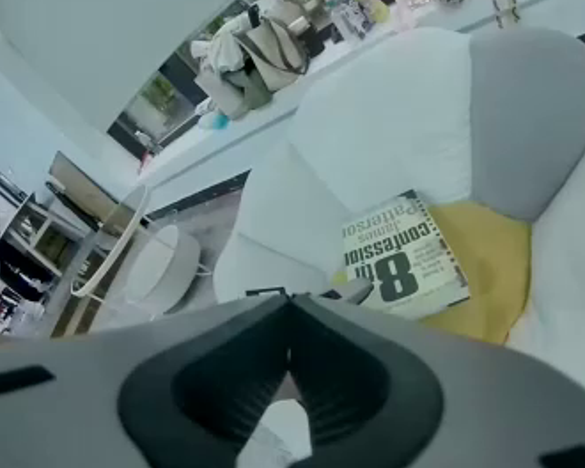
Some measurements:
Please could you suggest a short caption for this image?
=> Gripper near a book on a cushioned seat
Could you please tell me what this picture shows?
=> A gripper is in front of a book lying on a white, grey and yellow cushioned seat, with a cluttered room behind it.
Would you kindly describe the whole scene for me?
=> The view is tilted, with a dark and grey gripper along the bottom edge and a book with black lettering resting on a soft white, grey and yellow surface. Behind it, bags and assorted items are piled on a white ledge. On the left there is a round white piece of furniture and some shelving.
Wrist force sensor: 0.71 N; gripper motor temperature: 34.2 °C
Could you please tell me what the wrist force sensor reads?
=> 0.71 N
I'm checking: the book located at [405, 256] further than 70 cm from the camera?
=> No
